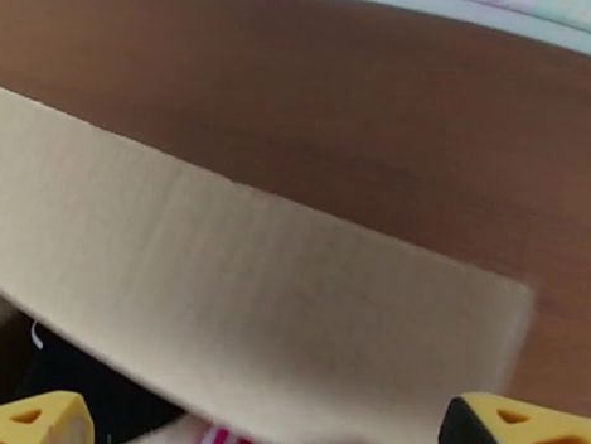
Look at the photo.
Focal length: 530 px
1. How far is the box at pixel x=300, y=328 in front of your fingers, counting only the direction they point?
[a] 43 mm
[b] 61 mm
[a]
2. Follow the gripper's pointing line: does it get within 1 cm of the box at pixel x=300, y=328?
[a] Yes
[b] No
[b]
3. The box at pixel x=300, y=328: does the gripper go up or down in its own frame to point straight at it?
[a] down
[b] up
[a]
